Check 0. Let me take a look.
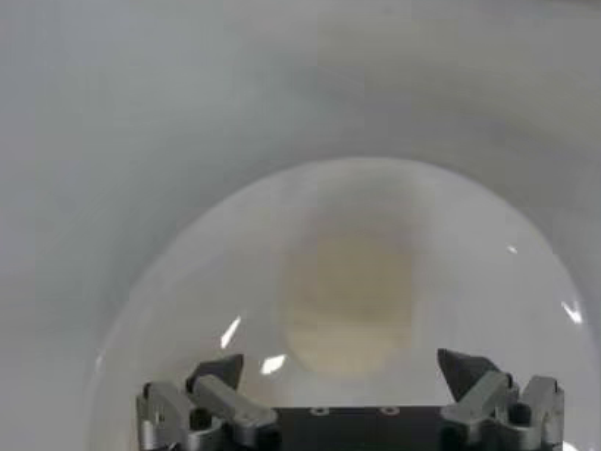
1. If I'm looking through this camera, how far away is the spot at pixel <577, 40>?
31.8 centimeters
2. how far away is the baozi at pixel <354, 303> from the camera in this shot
28.5 centimeters
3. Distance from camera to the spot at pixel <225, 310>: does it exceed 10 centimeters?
yes
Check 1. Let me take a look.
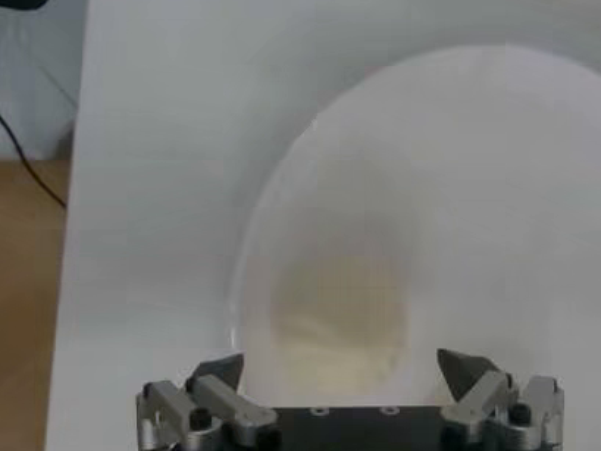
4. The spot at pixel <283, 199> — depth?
27.1 centimeters
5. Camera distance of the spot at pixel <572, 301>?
30.6 centimeters
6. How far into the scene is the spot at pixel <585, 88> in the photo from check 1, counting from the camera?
28.7 centimeters
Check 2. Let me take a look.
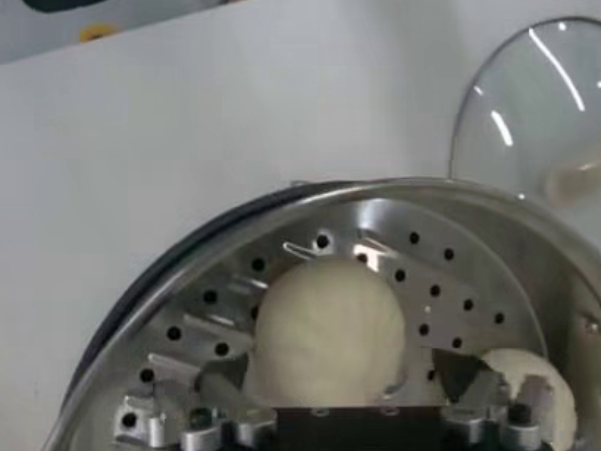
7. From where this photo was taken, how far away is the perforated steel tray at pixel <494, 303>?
27.9 centimeters
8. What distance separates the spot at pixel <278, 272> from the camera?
24.5 centimeters
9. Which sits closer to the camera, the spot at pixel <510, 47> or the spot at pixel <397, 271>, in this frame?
the spot at pixel <397, 271>
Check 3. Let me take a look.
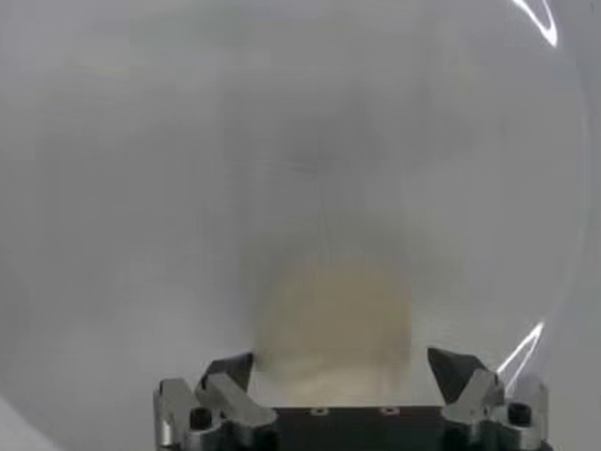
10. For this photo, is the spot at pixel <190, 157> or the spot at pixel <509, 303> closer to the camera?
the spot at pixel <190, 157>
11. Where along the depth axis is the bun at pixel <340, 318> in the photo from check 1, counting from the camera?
28.6 centimeters
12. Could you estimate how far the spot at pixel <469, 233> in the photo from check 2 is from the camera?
27.0 centimeters
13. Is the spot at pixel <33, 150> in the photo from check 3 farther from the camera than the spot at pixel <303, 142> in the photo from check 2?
no
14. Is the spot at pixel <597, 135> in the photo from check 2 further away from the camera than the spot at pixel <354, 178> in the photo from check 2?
yes
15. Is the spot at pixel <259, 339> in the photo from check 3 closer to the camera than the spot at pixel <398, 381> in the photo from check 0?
yes
